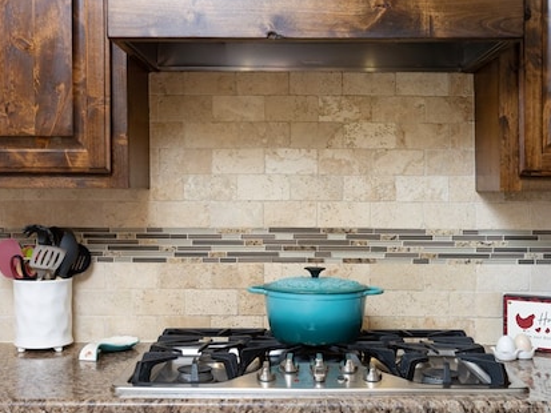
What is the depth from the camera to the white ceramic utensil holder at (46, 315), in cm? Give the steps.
Opposite edges: (43, 280), (43, 349)
Real size parallel to the image plane ≈ 20.6 cm
Size in the image = 349 - 280 = 69 px
Focal length ≈ 670 px
Distance = focal length · real size / size in the image = 670 · 20.6 / 69 = 200.0 cm
